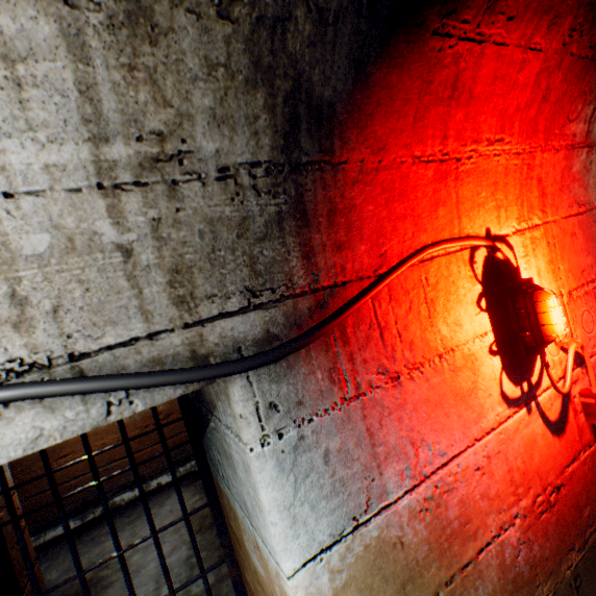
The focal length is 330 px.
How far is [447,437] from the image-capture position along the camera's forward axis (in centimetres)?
111

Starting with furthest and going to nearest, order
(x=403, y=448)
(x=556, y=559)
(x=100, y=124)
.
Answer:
(x=556, y=559) → (x=403, y=448) → (x=100, y=124)

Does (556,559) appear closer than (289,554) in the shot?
No

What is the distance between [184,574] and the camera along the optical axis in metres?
3.14

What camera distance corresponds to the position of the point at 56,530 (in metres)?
4.46

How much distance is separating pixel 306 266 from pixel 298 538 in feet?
2.30

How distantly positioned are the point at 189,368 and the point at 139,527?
4678 mm

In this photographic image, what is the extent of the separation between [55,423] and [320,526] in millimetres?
680

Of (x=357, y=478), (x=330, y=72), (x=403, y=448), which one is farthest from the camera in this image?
(x=403, y=448)

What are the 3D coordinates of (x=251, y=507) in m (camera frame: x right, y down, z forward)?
(-0.14, 0.63, 1.00)

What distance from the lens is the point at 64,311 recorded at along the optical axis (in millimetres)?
650

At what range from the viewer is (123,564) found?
4.90 ft

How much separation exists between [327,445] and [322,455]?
3cm

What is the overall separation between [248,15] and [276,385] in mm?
809

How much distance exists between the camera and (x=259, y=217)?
83 centimetres

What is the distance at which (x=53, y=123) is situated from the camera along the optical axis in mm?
585

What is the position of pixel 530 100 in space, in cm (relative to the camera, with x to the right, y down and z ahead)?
(87, -73, 125)

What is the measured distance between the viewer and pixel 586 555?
1.39 meters

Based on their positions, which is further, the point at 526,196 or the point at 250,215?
the point at 526,196

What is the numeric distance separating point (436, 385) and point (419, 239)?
19.3 inches

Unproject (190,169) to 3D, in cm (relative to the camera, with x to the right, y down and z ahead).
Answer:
(-23, -28, 72)

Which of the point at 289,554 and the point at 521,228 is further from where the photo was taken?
the point at 521,228

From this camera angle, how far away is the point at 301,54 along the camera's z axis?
744mm
